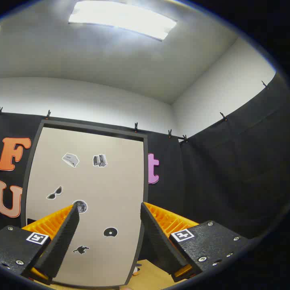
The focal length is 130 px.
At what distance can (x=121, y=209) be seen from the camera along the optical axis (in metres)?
0.345

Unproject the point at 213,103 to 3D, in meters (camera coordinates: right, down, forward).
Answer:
(0.899, -0.572, 1.426)

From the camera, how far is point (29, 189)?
0.806 ft

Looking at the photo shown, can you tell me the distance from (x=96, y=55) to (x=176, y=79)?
1.190 metres

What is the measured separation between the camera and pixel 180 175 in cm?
126.9

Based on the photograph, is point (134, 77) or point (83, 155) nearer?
point (83, 155)

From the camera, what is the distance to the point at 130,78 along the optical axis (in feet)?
5.575

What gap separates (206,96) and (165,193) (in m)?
1.463

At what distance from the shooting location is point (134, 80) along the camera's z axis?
1751 millimetres

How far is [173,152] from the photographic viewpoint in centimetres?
138.9

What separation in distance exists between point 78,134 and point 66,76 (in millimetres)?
1794

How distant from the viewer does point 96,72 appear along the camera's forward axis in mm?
1523

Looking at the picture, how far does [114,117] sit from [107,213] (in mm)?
1429

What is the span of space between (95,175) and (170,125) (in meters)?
1.781

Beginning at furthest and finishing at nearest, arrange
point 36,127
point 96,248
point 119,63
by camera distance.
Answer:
1. point 119,63
2. point 36,127
3. point 96,248

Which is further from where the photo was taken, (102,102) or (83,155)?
(102,102)

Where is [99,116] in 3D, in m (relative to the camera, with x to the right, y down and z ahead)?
(-0.529, -0.402, 1.473)

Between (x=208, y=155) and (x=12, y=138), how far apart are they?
1693 millimetres

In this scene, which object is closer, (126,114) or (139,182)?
(139,182)

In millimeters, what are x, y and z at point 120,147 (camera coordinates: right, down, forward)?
(-81, 12, 437)

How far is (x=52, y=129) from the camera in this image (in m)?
0.354

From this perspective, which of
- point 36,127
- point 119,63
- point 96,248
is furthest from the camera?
point 119,63

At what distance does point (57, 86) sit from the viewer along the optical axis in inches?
54.21
